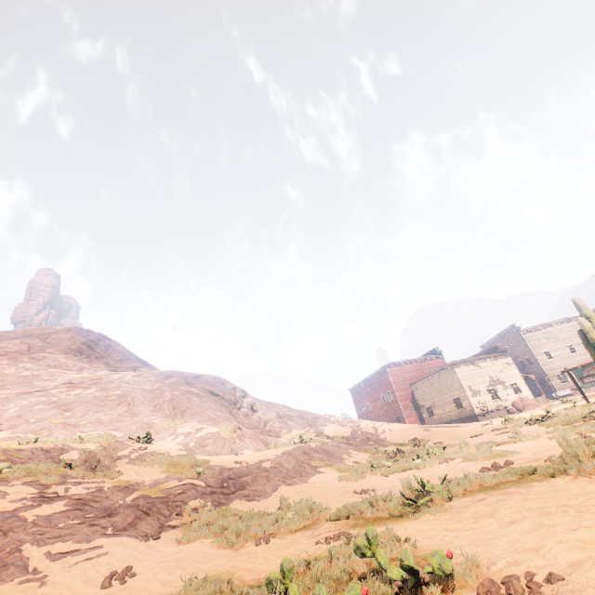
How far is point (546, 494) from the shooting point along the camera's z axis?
13.9ft

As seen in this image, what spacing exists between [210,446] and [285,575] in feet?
40.2

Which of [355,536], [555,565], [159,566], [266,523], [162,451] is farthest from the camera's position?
[162,451]

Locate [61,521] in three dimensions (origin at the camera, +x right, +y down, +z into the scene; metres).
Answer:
(-5.11, 4.84, 6.45)

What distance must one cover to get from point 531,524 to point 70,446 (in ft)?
44.9

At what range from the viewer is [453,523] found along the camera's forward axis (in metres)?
4.02

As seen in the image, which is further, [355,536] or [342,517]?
[342,517]

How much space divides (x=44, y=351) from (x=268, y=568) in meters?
32.7

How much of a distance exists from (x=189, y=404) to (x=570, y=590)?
20.1 m

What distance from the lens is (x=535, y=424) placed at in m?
14.4

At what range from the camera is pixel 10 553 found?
5266mm

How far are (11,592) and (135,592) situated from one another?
2050mm

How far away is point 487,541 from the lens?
3.22m

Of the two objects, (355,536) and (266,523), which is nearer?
(355,536)

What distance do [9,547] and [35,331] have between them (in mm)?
40917

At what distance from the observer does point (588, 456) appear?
17.6 ft

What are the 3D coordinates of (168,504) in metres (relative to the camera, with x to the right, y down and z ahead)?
(-3.40, 5.47, 7.86)

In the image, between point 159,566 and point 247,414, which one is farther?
point 247,414

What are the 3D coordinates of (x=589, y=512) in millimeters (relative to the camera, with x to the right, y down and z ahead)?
(3233, 2379, 3289)

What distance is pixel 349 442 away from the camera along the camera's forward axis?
21.5 m

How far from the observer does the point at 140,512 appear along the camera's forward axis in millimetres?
7273

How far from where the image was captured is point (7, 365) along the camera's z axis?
73.3ft

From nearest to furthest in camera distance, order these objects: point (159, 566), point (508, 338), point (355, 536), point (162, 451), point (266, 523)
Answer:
point (355, 536) < point (159, 566) < point (266, 523) < point (162, 451) < point (508, 338)
